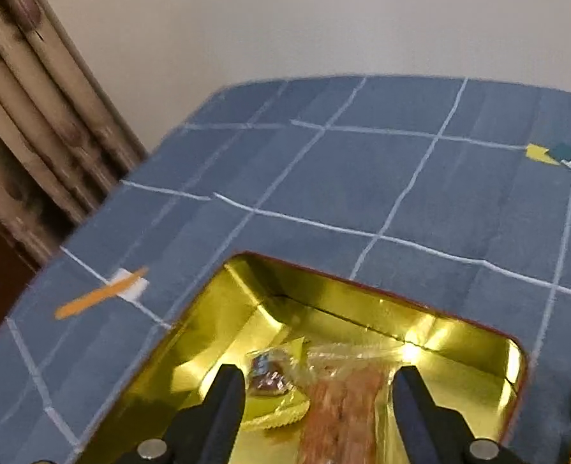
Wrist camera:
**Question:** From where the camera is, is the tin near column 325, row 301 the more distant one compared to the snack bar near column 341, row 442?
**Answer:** Yes.

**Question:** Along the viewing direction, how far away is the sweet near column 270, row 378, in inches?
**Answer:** 7.7 in.

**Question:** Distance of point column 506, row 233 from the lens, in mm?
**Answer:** 223 mm.

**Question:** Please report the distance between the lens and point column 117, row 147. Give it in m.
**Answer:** 0.978 m.

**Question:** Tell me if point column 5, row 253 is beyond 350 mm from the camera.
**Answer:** Yes.

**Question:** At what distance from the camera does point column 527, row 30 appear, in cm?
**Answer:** 28.3 cm.

